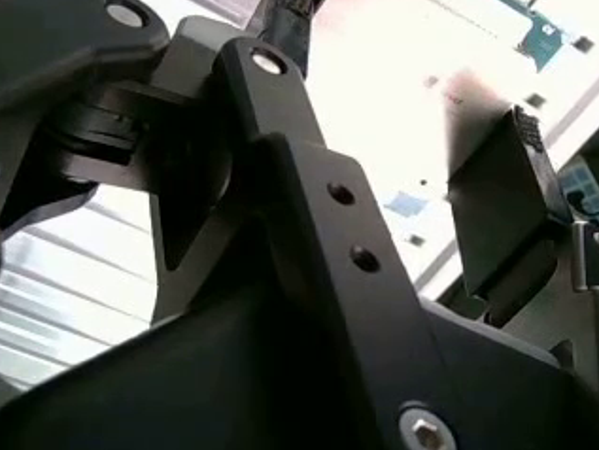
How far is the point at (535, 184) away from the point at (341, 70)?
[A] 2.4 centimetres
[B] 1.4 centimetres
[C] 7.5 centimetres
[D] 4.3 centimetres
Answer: D
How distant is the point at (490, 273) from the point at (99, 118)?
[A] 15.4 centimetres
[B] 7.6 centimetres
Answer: B
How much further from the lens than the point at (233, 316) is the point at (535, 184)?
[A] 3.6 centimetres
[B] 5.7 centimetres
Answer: B
